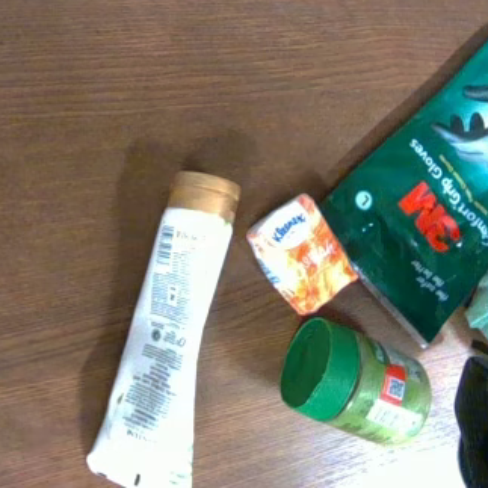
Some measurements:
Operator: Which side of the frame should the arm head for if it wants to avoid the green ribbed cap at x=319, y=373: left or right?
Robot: left
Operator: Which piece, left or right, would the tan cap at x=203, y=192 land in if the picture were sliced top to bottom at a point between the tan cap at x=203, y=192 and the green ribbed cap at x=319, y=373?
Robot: left
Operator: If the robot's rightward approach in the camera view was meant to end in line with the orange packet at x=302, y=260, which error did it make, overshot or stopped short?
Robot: stopped short
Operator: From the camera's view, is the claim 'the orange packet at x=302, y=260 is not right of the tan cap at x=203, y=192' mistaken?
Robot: yes
